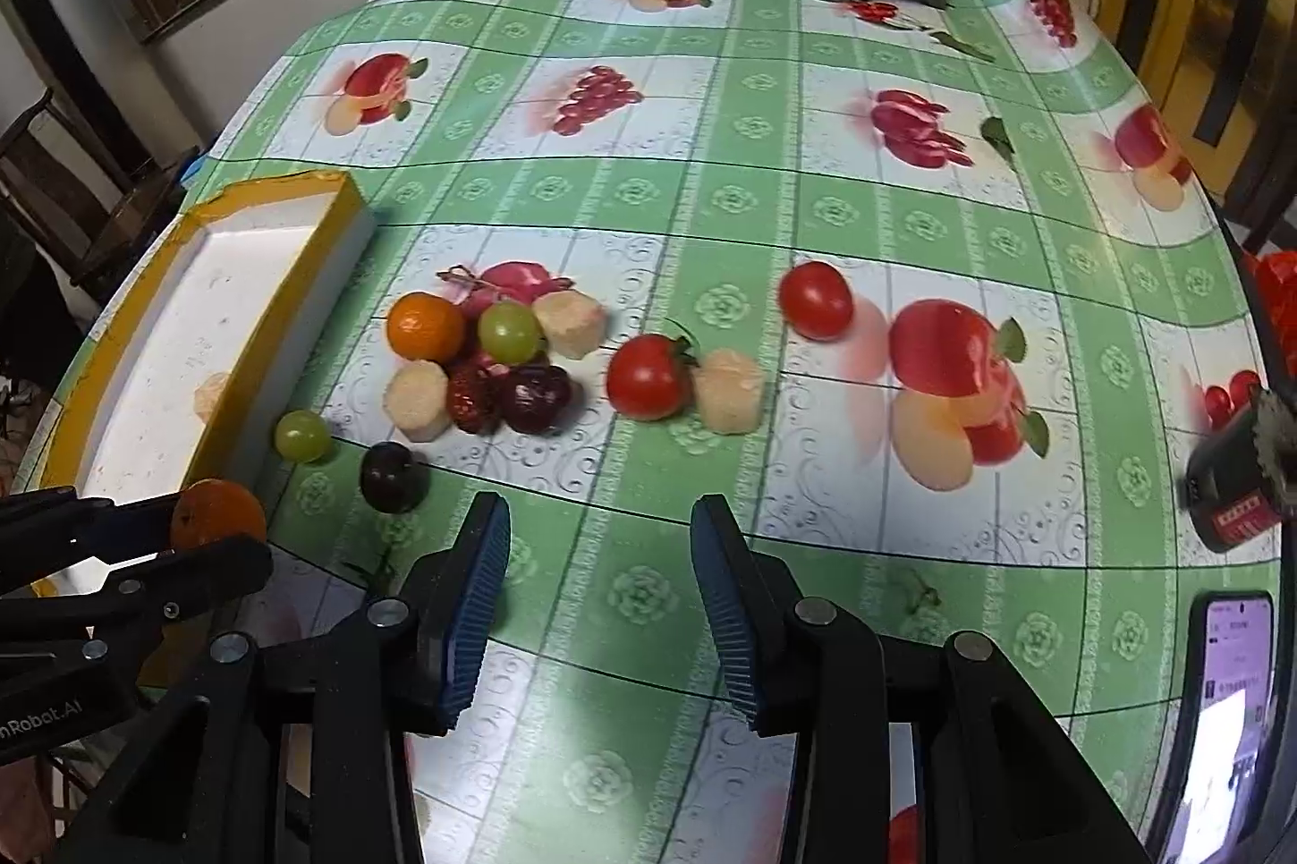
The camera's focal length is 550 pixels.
Q1. If the robot visits the green grape at pixel 509,334 first and then the tan fruit at pixel 931,446, which way does it travel between them, right or left?
A1. right

Q2. Suppose a toy car drives from the tan fruit at pixel 931,446 straight to the photo's right side. Does it have to cross the middle of the photo?
A2. no

